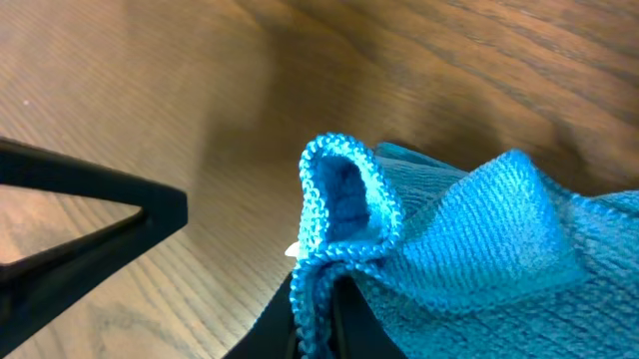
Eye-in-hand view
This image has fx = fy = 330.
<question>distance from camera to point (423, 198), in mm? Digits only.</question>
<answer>138</answer>
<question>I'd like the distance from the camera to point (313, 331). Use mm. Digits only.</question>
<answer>71</answer>
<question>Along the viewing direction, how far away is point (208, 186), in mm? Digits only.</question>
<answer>193</answer>
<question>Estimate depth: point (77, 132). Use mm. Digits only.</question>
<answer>242</answer>
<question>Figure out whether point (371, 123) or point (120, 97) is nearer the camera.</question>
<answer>point (371, 123)</answer>
